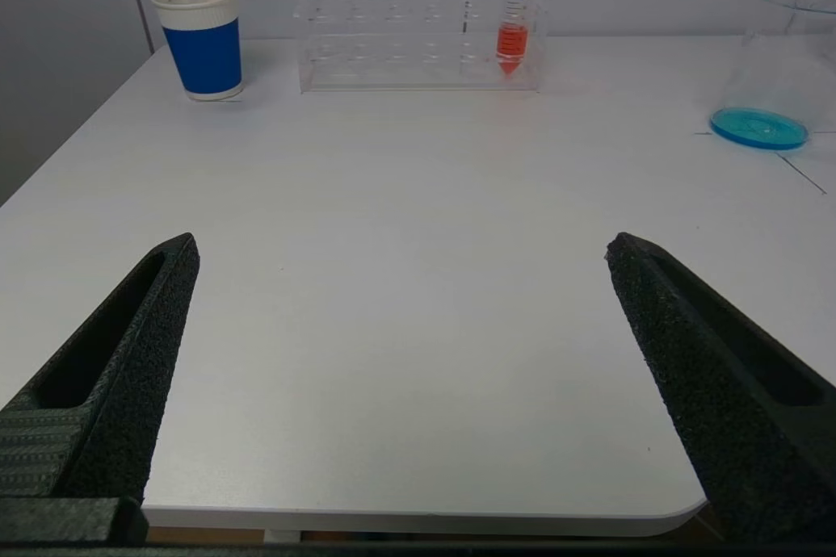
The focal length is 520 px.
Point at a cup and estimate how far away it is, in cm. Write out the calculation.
Location: (197, 10)
Edge pixels: (168, 43), (238, 40)
Apparent size = sqrt((238 - 168)^2 + (43 - 40)^2) = 70 px
Physical size: about 6.5 cm
Distance from the camera = focal length * physical size / apparent size = 520 * 6.5 / 70 = 48.3 cm
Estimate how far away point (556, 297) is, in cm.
29.6
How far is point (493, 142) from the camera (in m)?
0.433
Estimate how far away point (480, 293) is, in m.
0.300
